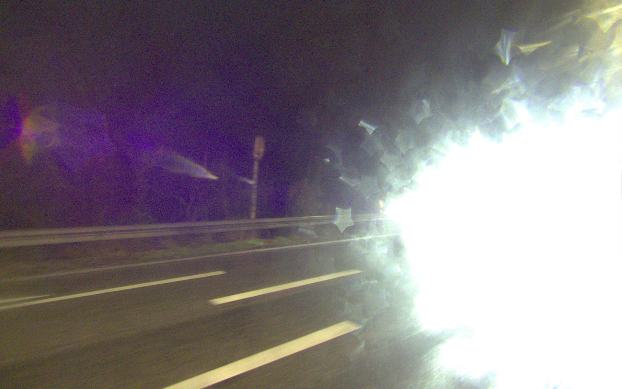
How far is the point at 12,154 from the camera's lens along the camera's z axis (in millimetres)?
11118

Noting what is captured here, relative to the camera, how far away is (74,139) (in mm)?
12845

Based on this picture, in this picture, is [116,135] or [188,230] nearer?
[188,230]

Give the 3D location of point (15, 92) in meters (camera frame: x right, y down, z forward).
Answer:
(-9.49, -3.06, 10.46)

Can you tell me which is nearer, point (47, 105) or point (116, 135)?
point (47, 105)

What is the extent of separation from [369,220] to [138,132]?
13.2 m

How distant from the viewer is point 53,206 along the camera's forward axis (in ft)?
34.6

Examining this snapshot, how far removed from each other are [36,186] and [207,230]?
6.49 m

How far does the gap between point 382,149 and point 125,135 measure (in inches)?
732

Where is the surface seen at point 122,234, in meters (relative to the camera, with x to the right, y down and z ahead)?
(-4.13, 0.95, 7.22)

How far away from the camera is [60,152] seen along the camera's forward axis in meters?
13.1

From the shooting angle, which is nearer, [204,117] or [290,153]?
[204,117]

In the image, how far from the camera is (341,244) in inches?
396

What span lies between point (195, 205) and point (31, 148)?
20.7 feet

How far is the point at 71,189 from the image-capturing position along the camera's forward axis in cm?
1121

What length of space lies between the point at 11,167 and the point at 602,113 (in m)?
71.3

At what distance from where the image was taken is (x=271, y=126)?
21.2 metres

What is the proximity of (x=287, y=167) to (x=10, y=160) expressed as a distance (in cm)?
1335

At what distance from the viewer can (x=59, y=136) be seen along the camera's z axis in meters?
11.2

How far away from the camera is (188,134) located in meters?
14.1

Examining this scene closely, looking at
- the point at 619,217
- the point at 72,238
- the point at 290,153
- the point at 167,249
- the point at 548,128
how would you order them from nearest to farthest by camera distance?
1. the point at 72,238
2. the point at 167,249
3. the point at 619,217
4. the point at 290,153
5. the point at 548,128

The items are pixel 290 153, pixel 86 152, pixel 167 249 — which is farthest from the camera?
pixel 290 153

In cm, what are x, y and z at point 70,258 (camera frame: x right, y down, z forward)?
(-535, 148, 728)
